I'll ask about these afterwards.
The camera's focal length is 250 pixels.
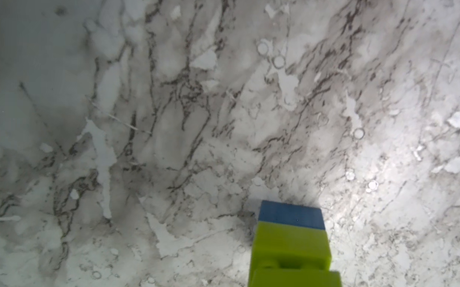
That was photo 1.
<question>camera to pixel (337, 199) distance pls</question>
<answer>116mm</answer>
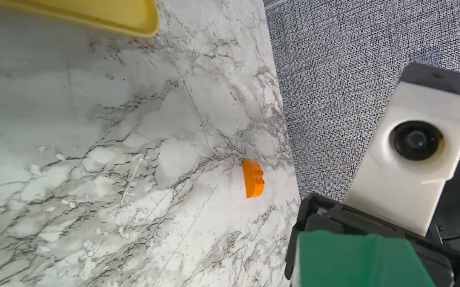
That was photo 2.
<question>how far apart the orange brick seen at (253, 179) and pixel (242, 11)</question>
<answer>325mm</answer>
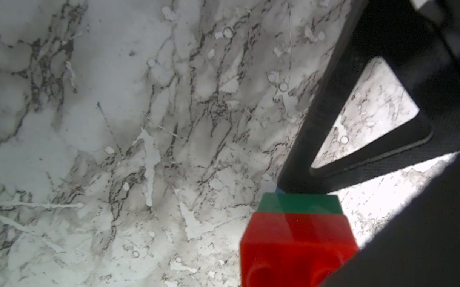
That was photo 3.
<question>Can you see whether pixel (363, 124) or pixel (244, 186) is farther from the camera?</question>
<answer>pixel (244, 186)</answer>
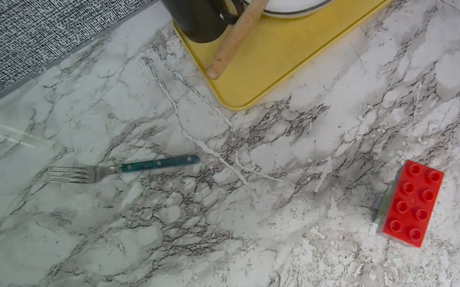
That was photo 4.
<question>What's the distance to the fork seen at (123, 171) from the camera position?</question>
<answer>404mm</answer>
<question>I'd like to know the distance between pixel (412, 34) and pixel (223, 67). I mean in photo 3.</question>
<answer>98mm</answer>
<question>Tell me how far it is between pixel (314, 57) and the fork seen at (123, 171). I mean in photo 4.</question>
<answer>308mm</answer>
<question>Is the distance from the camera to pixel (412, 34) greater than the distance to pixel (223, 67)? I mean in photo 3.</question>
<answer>no</answer>
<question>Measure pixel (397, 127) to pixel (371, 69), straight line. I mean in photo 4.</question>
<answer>83mm</answer>
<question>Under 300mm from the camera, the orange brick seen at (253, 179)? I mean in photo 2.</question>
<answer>no</answer>
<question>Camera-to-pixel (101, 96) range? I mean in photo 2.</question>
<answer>269mm</answer>
